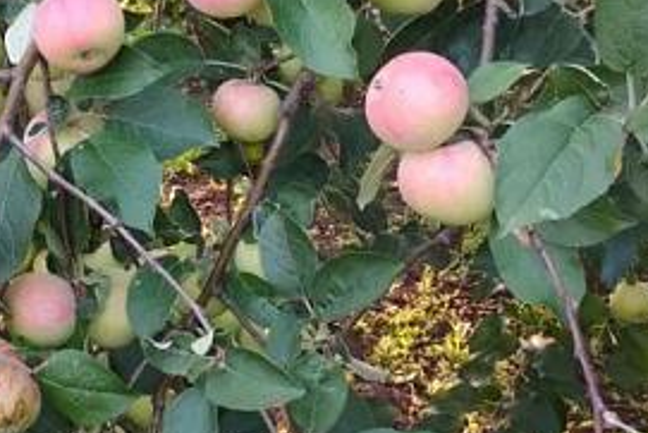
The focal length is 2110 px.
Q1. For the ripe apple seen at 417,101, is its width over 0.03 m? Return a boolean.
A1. True

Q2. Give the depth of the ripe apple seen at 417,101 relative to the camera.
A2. Roughly 48.1 in.

